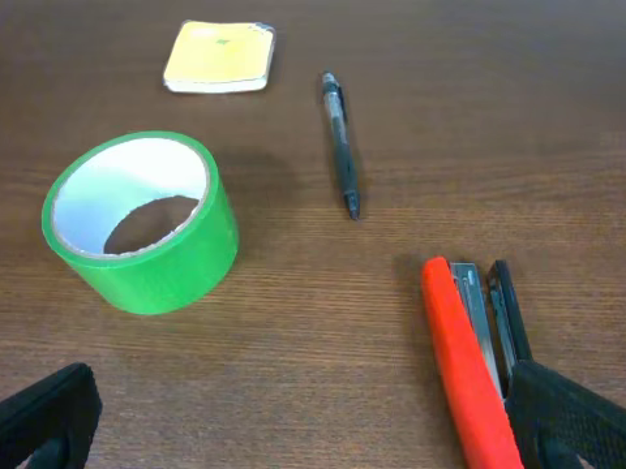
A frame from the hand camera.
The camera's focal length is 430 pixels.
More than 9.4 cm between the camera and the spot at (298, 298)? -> yes
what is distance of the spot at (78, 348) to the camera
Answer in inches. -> The camera is 8.6 in from the spot at (78, 348).
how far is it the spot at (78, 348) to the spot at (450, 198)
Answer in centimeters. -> Best guess: 22.4 cm.
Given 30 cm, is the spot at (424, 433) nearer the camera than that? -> yes
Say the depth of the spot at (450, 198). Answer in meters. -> The spot at (450, 198) sits about 0.257 m away.
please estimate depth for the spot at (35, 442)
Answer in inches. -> That's 2.9 in.
